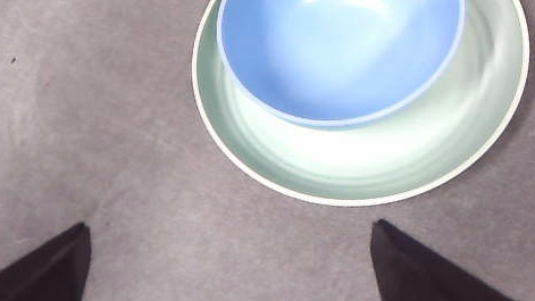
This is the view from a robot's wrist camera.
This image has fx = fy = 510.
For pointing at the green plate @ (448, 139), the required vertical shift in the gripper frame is down.
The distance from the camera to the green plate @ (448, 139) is 30 cm.
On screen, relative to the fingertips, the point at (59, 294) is lower.
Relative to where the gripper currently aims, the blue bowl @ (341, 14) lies 8 cm to the right and 1 cm up.
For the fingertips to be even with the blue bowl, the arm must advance 26 cm.
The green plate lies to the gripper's right.
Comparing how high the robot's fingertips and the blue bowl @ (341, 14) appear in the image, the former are lower.
